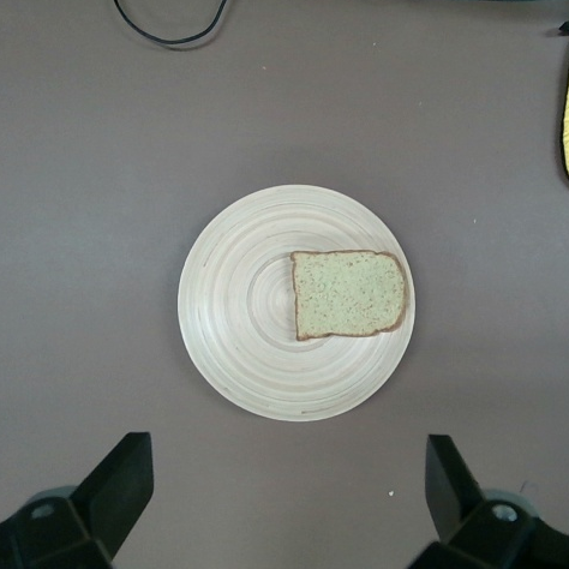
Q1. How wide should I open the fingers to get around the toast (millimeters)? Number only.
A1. 141

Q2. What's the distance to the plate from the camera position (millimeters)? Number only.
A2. 609

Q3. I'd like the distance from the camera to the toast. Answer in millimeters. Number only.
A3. 590

